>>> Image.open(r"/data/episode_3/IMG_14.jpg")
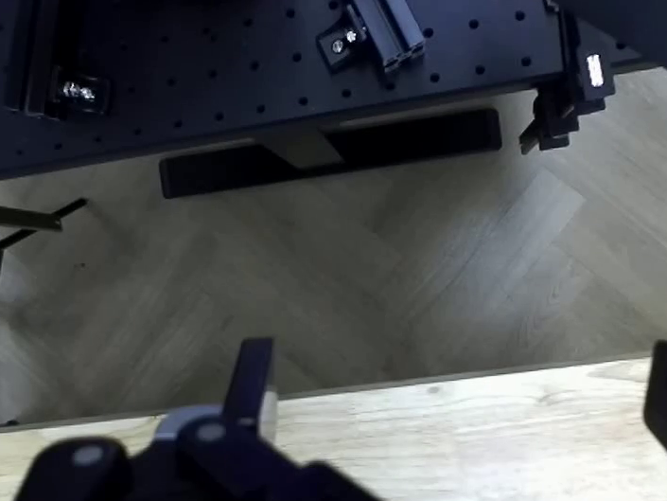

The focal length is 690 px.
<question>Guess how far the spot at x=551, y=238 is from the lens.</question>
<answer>4.1 feet</answer>
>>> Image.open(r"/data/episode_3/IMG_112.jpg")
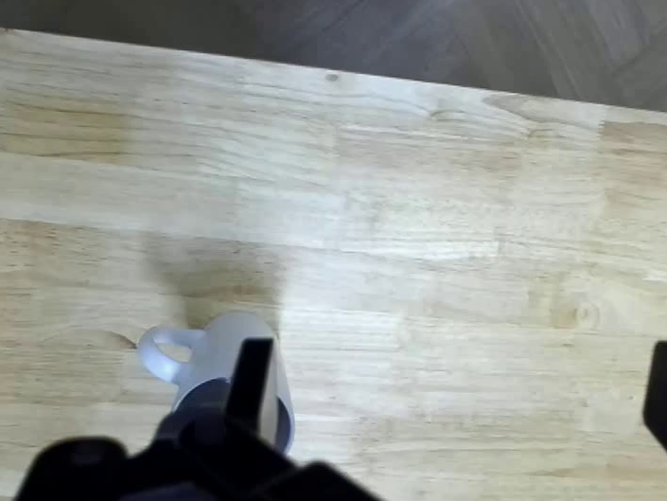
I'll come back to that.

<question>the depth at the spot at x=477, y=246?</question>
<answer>1.9 feet</answer>
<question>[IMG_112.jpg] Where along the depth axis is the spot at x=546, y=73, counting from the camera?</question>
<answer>4.2 feet</answer>
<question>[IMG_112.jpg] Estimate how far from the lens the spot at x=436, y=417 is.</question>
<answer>2.0 feet</answer>
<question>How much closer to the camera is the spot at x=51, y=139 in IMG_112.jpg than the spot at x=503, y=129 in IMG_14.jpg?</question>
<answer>2.5 feet</answer>
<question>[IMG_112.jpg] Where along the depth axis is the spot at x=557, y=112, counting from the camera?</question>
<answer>1.8 feet</answer>
